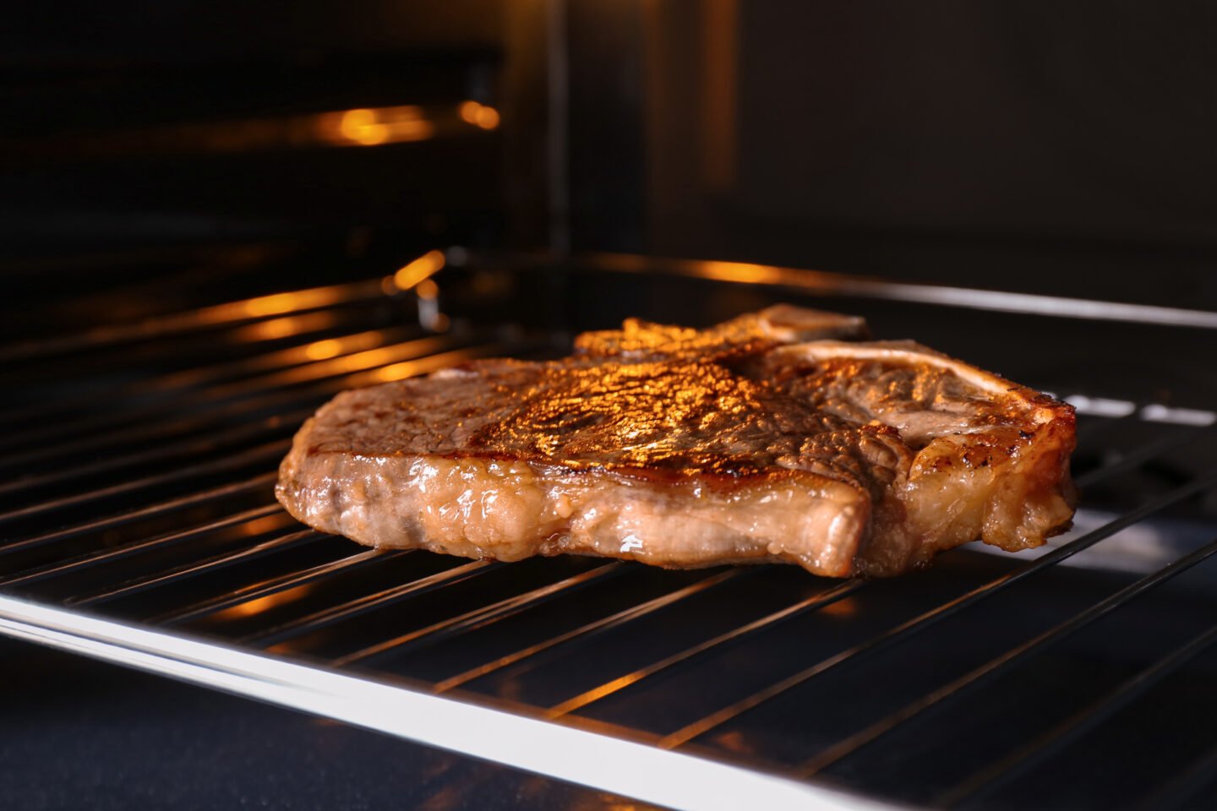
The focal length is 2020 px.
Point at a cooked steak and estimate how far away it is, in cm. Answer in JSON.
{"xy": [691, 454], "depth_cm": 53.1}
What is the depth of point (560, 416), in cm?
55.9
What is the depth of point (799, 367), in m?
0.59
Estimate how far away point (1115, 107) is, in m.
0.70
